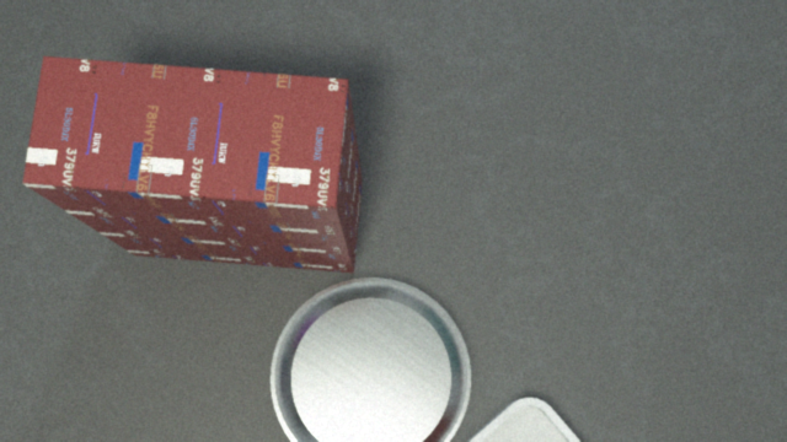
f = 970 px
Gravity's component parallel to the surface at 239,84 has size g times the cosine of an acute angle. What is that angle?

90 deg

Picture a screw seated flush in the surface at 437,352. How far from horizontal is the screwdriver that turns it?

90 deg

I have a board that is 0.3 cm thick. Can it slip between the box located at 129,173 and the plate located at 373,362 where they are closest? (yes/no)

yes

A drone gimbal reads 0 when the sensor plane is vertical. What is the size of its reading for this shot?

78 deg

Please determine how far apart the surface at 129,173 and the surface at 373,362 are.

24.6 cm

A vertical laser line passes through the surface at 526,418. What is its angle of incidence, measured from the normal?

0 deg

